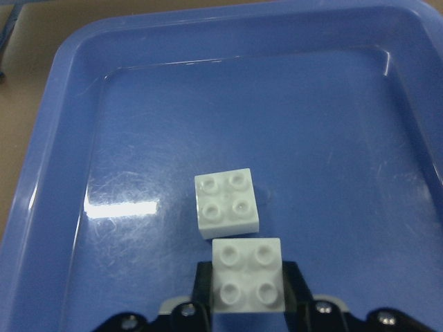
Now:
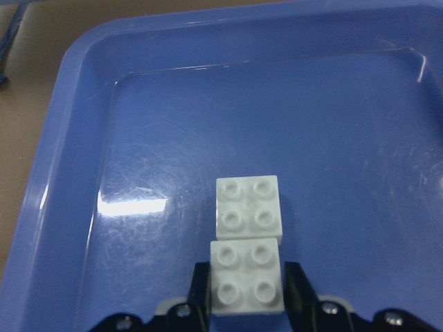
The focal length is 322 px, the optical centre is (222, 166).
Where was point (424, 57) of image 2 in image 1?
[388, 53]
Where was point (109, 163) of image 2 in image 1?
[98, 150]
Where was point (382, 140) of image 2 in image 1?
[349, 128]
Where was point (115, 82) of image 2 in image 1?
[105, 77]
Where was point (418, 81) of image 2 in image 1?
[384, 75]
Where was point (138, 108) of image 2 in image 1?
[126, 100]
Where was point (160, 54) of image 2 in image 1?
[147, 51]
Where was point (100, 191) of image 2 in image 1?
[90, 176]
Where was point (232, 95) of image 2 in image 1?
[214, 88]
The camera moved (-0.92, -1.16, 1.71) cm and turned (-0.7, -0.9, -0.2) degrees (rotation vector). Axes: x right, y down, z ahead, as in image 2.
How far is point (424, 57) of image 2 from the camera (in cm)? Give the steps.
In image 1: (388, 53)
Lens distortion: small
Corrected for the turn = (388, 53) rotated by (0.7, 0.9, 0.2) degrees = (396, 48)
Parallax in x = 396 - 424 = -28 px
Pixels from centre = 396 - 222 = 174 px
Depth = (focal length * move right - pixels from centre * move ahead) / parallax = (322 * (-0.92) - 174 * 1.71) / (-28) = (-296.24 - 297.54) / (-28) = -593.78 / (-28) = 21.2 cm
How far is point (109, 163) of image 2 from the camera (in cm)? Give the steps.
In image 1: (98, 150)
Lens distortion: small
Corrected for the turn = (98, 150) rotated by (0.7, 0.9, 0.2) degrees = (104, 146)
Parallax in y = 146 - 163 = -17 px
Pixels from centre = 146 - 166 = -20 px
Depth = (focal length * move down - pixels from centre * move ahead) / parallax = (322 * (-1.16) - (-20) * 1.71) / (-17) = (-373.52 - (-34.2)) / (-17) = -339.32 / (-17) = 20.0 cm
